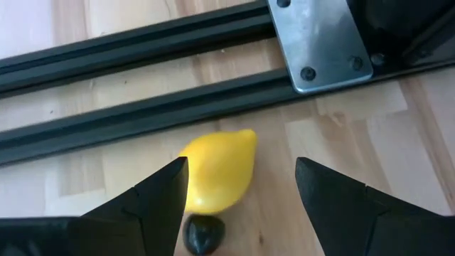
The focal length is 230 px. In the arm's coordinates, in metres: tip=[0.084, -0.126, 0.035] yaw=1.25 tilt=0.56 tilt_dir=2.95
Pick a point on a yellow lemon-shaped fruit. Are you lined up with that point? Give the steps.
Yellow lemon-shaped fruit: pixel (216, 171)
Spot straight below the gripper: (249, 169)
Offset right in the picture ≈ -0.019 m
Offset up in the picture ≈ -0.001 m
Picture right, in the arm's axes = (cos(yaw), sin(yaw)) = (cos(1.25), sin(1.25)) = (0.315, 0.949)
Picture up, in the arm's axes = (-sin(yaw), cos(yaw)) = (-0.949, 0.315)
Move = offset right · picture right + offset up · picture up = -0.019 · (0.315, 0.949) + (-0.001) · (-0.949, 0.315) = (-0.005, -0.018) m
New position = tip + move = (0.084, -0.126) + (-0.005, -0.018) = (0.079, -0.144) m
Distance to move = √((-0.005)² + (-0.018)²) = 0.019 m
Lined up (within 0.02 m)? 0.019 < 0.02, so yes
